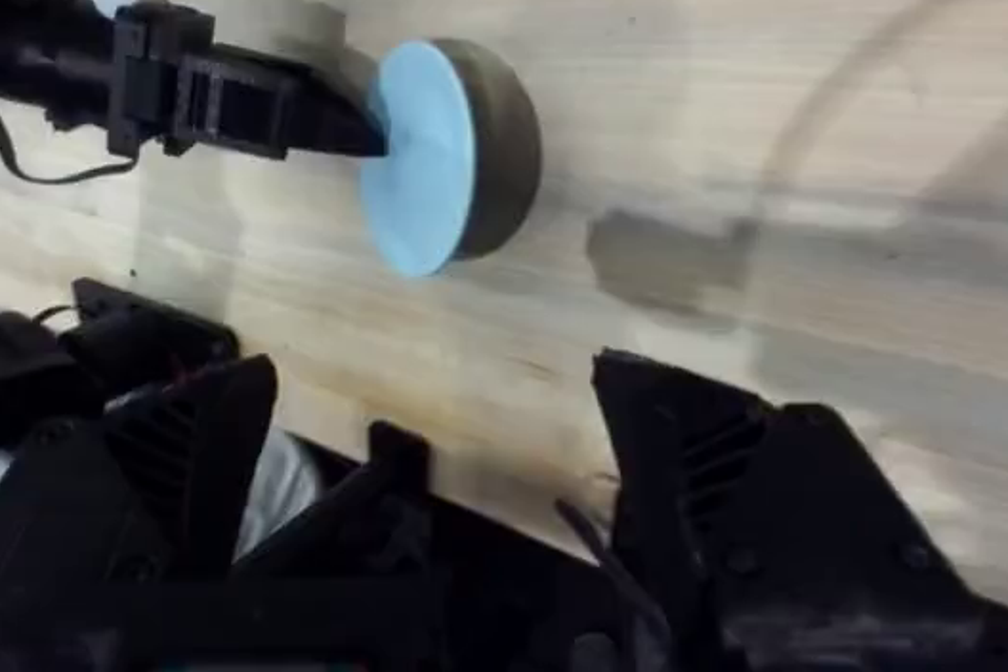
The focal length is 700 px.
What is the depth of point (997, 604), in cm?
28.5
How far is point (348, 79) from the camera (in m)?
0.39
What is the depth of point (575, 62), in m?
0.31
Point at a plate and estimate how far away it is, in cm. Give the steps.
Location: (419, 161)
Endpoints: (419, 41), (419, 275)
Span in pixels = 275 − 41 = 234 px
True span ≈ 11.2 cm
Distance from the camera = focal length × true span ÷ span in pixels = 700 × 11.2 ÷ 234 = 33.5 cm
